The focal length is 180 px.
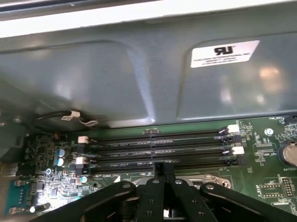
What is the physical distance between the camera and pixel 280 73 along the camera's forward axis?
0.110 meters

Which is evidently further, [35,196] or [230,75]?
[35,196]

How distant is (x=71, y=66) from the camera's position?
0.097 meters

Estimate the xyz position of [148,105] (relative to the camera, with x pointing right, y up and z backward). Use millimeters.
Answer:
(0, 7, -150)

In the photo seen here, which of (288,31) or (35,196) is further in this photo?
(35,196)

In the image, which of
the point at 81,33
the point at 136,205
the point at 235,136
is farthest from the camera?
the point at 235,136

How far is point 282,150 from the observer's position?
17.1cm

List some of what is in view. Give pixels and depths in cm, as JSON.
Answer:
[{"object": "case wall", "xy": [138, 83], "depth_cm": 11.6}]

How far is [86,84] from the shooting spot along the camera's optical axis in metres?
0.117

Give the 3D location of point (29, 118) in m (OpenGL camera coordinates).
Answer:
(-0.104, -0.005, -0.158)

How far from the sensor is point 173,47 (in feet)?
0.268

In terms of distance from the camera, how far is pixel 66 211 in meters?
0.081

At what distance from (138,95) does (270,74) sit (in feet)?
0.281

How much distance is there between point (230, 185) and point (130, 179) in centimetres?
9.4

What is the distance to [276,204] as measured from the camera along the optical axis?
0.530 feet

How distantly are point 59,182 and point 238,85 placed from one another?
18.8 centimetres

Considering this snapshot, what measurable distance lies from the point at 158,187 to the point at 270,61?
3.71 inches

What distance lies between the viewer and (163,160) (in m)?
0.182
